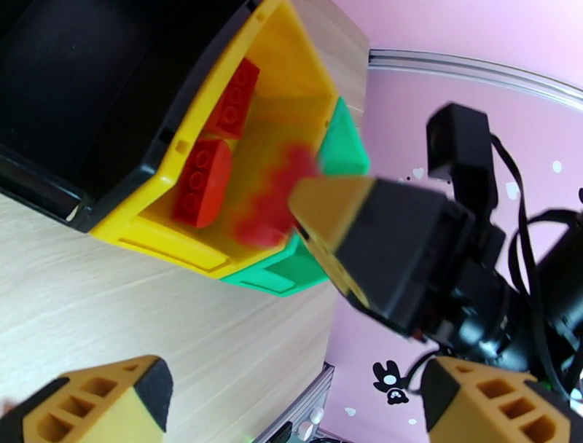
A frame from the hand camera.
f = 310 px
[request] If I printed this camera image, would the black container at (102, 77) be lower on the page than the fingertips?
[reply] No.
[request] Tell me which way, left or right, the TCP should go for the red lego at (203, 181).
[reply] The answer is left.
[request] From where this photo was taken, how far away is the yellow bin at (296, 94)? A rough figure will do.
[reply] The yellow bin at (296, 94) sits about 248 millimeters away.
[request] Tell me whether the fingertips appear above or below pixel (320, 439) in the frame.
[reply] The fingertips appear above pixel (320, 439) in the frame.
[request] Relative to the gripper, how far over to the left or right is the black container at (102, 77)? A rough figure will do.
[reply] Approximately 119 millimeters left.
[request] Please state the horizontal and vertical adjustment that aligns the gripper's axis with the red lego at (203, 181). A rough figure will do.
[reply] In gripper coordinates, pointing the fingers straight at the red lego at (203, 181) calls for a shift of 62 millimeters left and 20 millimeters up.
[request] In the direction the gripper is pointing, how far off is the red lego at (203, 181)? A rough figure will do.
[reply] That'd be 135 millimeters.
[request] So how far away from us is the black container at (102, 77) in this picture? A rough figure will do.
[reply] It's roughly 140 millimeters from the lens.
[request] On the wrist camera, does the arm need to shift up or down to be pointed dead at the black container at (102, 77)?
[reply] It's up.
